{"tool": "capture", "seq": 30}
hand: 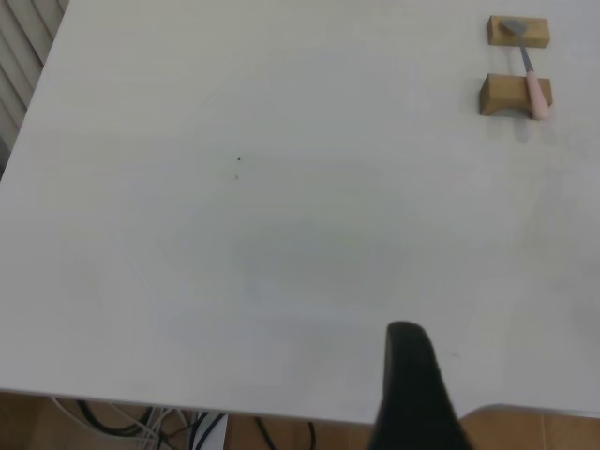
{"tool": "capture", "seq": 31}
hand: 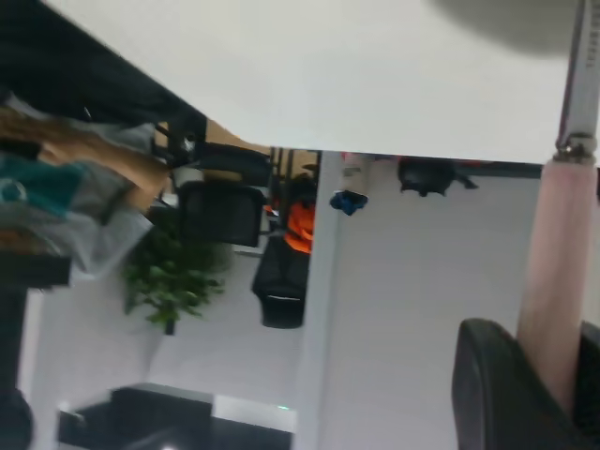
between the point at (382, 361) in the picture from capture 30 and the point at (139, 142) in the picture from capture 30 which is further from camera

The point at (139, 142) in the picture from capture 30

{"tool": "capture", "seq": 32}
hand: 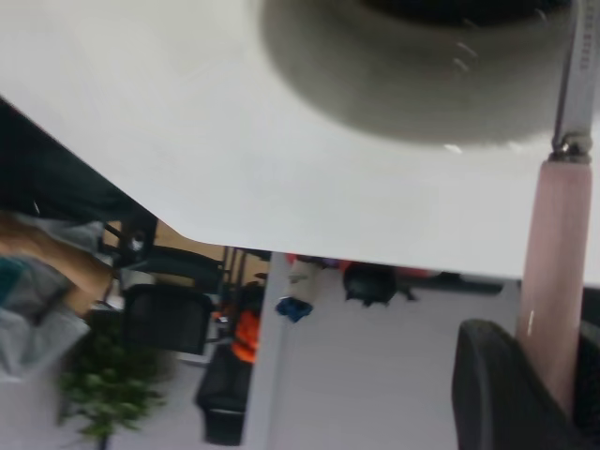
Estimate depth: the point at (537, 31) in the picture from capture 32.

About 24.9 centimetres

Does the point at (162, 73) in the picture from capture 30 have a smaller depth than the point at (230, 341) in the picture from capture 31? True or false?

True

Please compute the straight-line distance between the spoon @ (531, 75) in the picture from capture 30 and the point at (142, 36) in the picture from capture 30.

About 40.4 centimetres

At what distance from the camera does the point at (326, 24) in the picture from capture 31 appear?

About 36.5 centimetres

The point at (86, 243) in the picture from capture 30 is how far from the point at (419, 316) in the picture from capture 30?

About 29.8 centimetres

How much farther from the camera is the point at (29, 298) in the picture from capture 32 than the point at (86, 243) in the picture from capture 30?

102.3 centimetres

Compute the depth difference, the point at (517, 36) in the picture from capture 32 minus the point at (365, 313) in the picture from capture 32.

About -134.2 centimetres

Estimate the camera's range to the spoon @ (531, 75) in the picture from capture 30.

About 56.3 centimetres

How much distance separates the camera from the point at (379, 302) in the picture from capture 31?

About 159.1 centimetres

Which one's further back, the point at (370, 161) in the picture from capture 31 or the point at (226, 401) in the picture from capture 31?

The point at (226, 401) in the picture from capture 31

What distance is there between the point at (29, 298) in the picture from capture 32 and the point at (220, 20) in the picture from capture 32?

About 145.4 centimetres

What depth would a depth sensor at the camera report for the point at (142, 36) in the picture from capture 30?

About 62.6 centimetres

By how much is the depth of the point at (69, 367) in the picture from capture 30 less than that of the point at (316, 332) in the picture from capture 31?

118.3 centimetres

